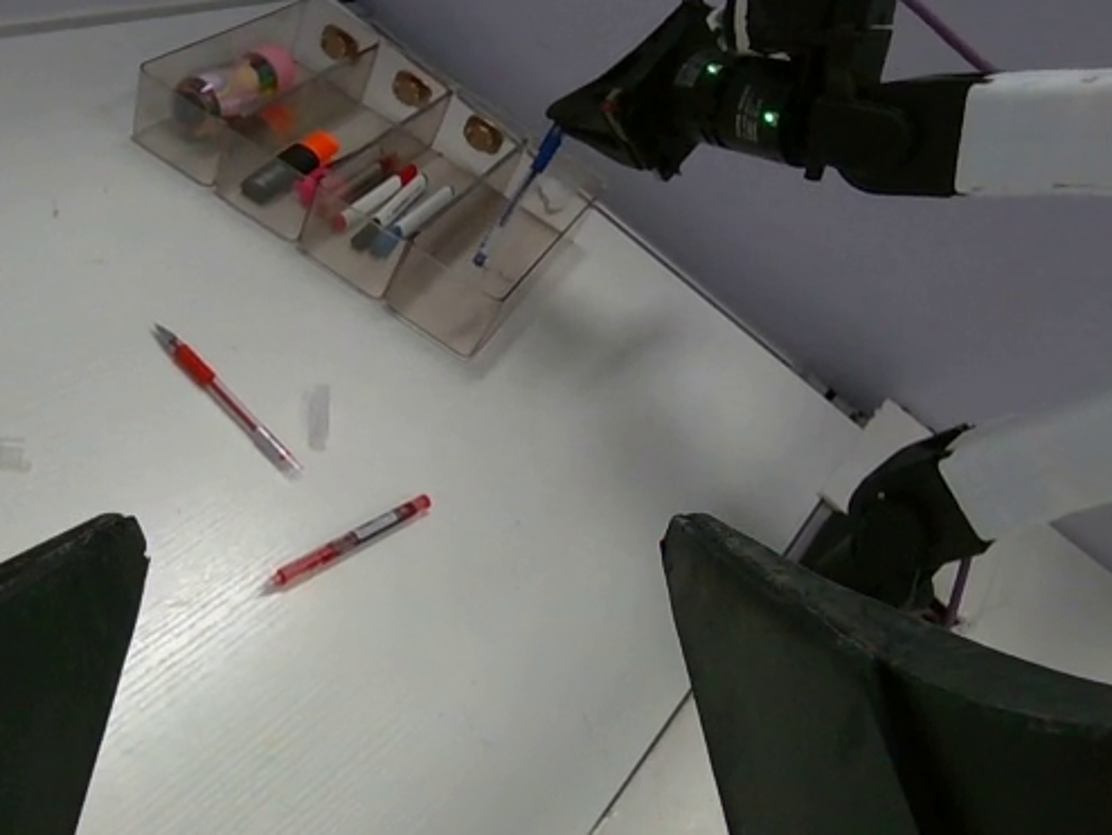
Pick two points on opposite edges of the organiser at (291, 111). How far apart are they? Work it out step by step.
True size ≈ 32.3 cm
Opposite edges: (192, 43), (537, 272)
Size in the image = √((537 − 192)² + (272 − 43)²) = 414 px
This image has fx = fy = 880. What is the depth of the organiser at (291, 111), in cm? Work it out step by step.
Distance from the camera = focal length × true size / size in the image = 880 × 32.3 / 414 = 68.7 cm
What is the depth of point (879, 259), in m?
0.76
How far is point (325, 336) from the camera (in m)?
0.60
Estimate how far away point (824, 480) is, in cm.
70.3
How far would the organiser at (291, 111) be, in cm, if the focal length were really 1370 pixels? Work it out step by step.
Distance from the camera = focal length × true size / size in the image = 1370 × 32.3 / 414 = 106.9 cm
